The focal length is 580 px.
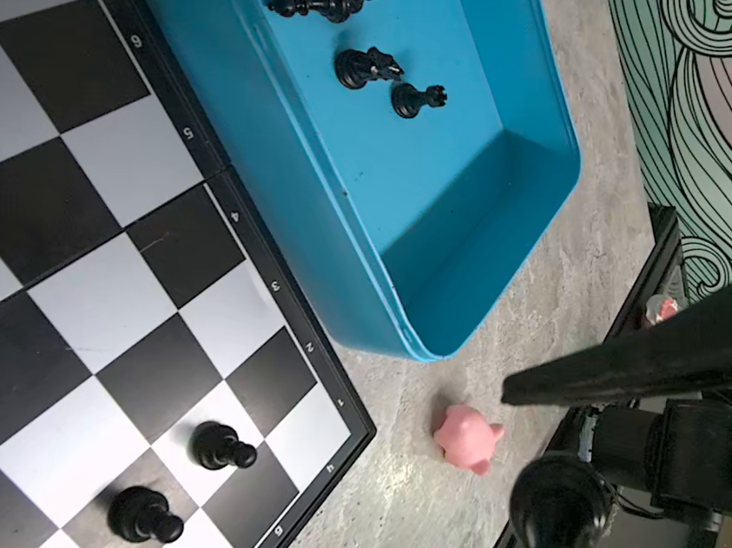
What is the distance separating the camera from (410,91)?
32.3 cm

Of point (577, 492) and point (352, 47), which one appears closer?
point (577, 492)

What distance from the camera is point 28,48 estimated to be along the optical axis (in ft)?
0.69

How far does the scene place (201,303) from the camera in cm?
24.7

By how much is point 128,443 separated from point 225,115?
0.373 ft

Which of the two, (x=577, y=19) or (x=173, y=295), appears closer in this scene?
(x=173, y=295)

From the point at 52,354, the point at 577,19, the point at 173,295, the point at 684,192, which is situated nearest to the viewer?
the point at 52,354

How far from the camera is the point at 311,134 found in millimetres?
226

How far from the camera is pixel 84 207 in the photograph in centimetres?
22.1

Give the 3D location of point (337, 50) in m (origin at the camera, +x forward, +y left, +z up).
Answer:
(0.301, 0.011, 0.103)

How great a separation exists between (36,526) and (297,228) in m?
0.12

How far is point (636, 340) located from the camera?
0.10 meters

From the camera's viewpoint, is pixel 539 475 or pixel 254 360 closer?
pixel 539 475

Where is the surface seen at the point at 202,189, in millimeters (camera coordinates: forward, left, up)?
(245, 56, 30)

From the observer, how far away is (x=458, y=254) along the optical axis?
0.36m

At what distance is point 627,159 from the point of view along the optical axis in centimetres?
55.2

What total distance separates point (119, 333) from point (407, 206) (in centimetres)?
15.8

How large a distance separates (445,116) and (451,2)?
66mm

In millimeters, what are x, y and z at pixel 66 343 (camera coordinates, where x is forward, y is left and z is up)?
(219, 88, -20)

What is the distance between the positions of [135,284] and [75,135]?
0.158 ft

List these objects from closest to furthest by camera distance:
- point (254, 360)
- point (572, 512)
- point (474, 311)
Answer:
point (572, 512), point (254, 360), point (474, 311)

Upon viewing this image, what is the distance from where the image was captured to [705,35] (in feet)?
1.73

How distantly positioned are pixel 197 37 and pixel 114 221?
0.07 meters
